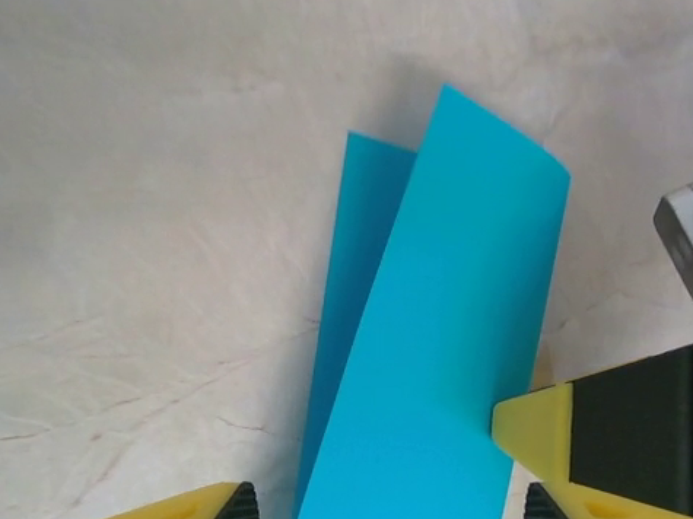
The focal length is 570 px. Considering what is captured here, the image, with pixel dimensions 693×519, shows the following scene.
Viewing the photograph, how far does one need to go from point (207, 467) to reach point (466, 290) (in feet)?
0.343

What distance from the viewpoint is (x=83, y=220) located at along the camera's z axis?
160mm

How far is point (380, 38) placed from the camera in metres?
0.207

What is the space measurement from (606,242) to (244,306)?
187 millimetres

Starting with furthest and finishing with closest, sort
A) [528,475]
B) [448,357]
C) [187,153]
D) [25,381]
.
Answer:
[528,475] > [448,357] > [187,153] > [25,381]

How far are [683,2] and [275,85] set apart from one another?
0.251 metres

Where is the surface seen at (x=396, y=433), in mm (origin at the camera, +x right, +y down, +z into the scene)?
(17, 58, 188)

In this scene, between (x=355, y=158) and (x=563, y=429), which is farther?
(x=355, y=158)

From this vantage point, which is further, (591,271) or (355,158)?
(591,271)

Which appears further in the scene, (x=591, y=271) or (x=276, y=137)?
(x=591, y=271)

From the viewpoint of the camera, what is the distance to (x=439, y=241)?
7.79 inches

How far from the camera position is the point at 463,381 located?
0.664 feet

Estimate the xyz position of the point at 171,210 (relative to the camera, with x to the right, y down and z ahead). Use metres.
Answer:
(-0.051, -0.014, 0.172)

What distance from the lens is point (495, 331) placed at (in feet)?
0.690

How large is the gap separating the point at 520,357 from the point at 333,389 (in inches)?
2.94

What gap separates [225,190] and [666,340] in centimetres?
26.0

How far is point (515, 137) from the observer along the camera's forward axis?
0.218 m

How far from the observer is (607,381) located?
0.168 metres

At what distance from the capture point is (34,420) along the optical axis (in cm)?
15.4

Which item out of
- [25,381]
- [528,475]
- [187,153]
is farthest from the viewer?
[528,475]

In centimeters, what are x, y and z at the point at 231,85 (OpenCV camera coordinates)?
(-3.5, -5.3, 18.0)

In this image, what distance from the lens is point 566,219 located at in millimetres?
260

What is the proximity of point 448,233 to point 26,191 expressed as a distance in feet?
0.416
